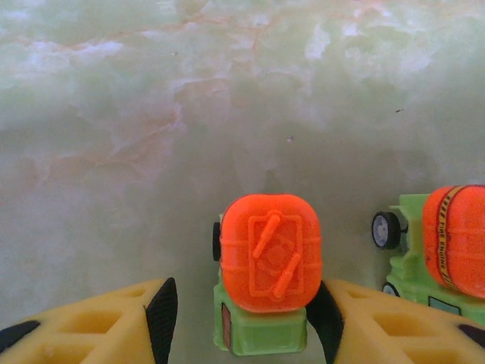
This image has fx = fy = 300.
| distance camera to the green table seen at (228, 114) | 11.1cm |
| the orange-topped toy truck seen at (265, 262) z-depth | 7.0cm |
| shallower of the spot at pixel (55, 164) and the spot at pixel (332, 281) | the spot at pixel (332, 281) |
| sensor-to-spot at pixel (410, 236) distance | 9.2cm |
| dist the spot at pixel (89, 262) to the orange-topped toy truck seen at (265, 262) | 6.9cm |
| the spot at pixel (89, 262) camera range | 10.4cm |
